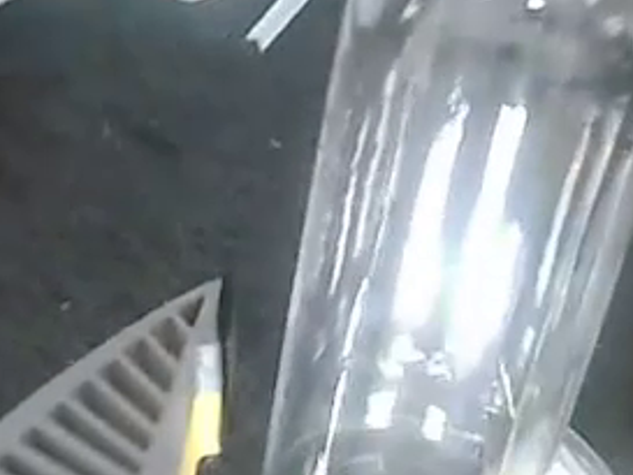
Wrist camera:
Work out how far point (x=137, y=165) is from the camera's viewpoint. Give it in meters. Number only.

0.166

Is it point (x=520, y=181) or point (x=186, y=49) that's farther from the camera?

point (x=186, y=49)

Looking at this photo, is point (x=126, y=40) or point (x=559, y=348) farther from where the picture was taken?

point (x=126, y=40)

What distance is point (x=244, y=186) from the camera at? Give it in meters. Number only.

0.167

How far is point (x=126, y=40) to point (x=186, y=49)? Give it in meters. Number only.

0.009

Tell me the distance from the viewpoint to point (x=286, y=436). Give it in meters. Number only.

0.147

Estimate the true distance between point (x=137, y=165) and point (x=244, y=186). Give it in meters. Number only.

0.017

